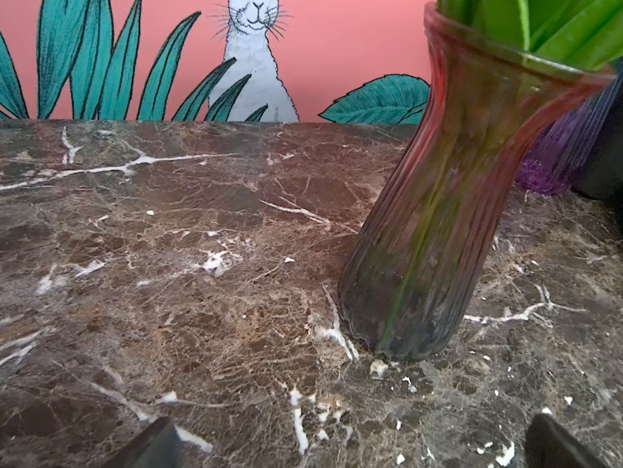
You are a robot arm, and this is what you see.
- In terms of distance from the camera, does point (349, 300) exceed point (198, 175)?
A. Yes B. No
- B
- How far into the scene is point (459, 195), counting from the camera?
A. 0.195 metres B. 0.282 metres
- A
- I need to know if point (550, 112) is closer than 0.24 metres to the camera.
A. Yes B. No
- A
- Estimate the distance between the camera and point (343, 417).
A. 0.241 metres B. 0.383 metres
- A
- the depth at point (225, 292)?
A. 0.178 metres B. 0.301 metres
- B
- Say the depth of point (363, 99).
A. 0.610 metres B. 1.199 metres
- A
- Measure how far point (459, 195) and point (343, 417) are from each other.
A. 0.015 metres B. 0.156 metres C. 0.072 metres D. 0.033 metres
- B
